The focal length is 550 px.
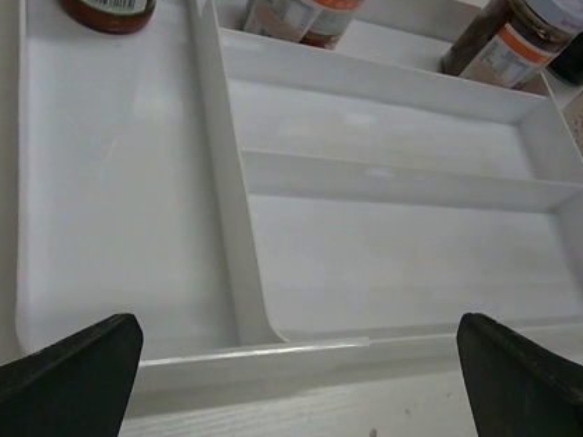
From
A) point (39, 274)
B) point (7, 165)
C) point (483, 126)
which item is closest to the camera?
point (39, 274)

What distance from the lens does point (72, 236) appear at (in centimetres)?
24.8

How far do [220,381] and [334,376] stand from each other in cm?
6.0

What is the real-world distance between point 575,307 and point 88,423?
0.340 m

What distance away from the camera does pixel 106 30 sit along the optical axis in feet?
1.029

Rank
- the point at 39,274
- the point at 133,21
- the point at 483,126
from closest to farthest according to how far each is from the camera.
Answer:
the point at 39,274, the point at 133,21, the point at 483,126

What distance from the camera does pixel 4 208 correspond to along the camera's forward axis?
9.69 inches

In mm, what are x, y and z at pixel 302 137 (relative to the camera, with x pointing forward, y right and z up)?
(335, 7, 48)

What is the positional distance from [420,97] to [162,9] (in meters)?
0.178

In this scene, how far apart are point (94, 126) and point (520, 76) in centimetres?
29.0

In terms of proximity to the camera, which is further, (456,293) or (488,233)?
(488,233)

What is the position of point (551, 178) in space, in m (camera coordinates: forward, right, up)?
(0.404, 0.195, 0.030)

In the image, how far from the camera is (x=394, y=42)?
0.426 metres

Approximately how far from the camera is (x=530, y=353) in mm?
104

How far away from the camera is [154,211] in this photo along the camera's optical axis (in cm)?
27.2

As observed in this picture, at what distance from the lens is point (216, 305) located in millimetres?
258

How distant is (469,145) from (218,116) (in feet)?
0.657

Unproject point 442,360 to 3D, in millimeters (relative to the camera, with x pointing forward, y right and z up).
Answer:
(295, 84, -79)

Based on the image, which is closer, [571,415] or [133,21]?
[571,415]

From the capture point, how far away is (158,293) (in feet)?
0.822

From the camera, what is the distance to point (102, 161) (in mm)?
275

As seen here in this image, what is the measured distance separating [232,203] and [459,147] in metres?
0.200

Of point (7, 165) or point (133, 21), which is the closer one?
point (7, 165)
